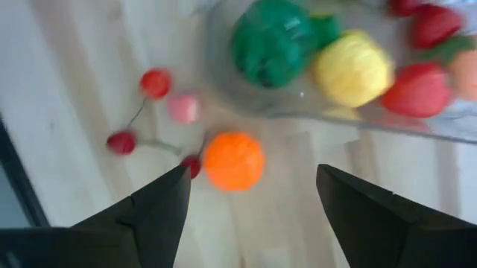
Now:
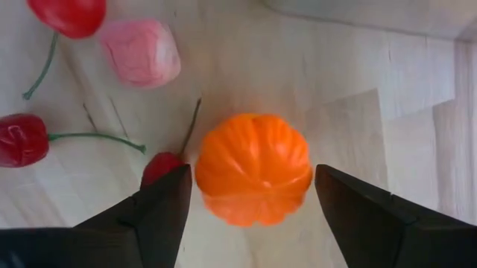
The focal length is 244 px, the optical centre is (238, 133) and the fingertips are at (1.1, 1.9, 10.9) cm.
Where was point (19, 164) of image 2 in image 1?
[121, 154]
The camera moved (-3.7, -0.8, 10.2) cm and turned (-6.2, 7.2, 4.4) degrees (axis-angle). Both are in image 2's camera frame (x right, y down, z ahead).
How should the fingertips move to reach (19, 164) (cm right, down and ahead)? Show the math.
Same point in image 1: (121, 154)
Lens distortion: small
Without the rotation = (121, 154) rotated by (6.2, -7.2, -4.4) degrees = (83, 139)
Parallax in x = 83 − 19 = 64 px
Pixels from centre = 83 − 238 = -155 px
Depth = (focal length × move right − pixels from centre × move ahead) ÷ parallax = (244 × (-3.7) − (-155) × 10.2) ÷ 64 = (-902.8 − (-1581)) ÷ 64 = 678.2 ÷ 64 = 10.6 cm
Right of the camera ≈ -9.7 cm
Down from the camera ≈ 1.3 cm
From the fingertips = (right, down, depth) − fingertips = (-9.7, 1.3, 10.6) − (1.1, 1.9, 10.9) = (-10.8, -0.6, -0.3) cm
If I closed now, would that point be between the fingertips? no
